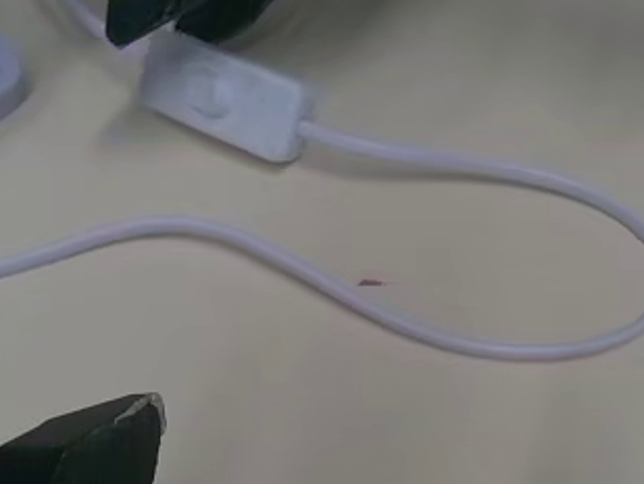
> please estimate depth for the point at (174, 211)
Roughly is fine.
The depth is 24 centimetres.
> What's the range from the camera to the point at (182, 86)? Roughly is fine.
I'd say 26 centimetres.
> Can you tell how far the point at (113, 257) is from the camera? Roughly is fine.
The camera is 23 centimetres from the point at (113, 257).
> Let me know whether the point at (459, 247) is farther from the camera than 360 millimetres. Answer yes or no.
No.
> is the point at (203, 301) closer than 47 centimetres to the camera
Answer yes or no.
Yes.
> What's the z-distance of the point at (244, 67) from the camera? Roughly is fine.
25 centimetres.
